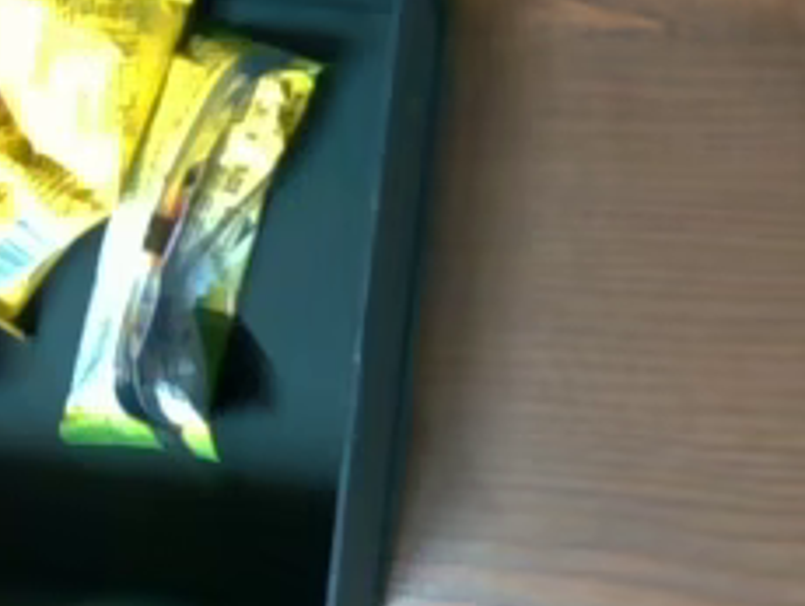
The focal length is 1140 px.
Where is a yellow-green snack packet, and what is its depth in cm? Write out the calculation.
Pixel: (239, 82)
Opposite edges: (134, 441), (242, 39)
Apparent size = sqrt((242 - 134)^2 + (441 - 39)^2) = 416 px
Physical size ≈ 11.3 cm
Depth = focal length * physical size / apparent size = 1140 * 11.3 / 416 = 31.0 cm
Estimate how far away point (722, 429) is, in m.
0.33
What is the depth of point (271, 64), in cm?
29.9
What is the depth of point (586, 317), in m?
0.33
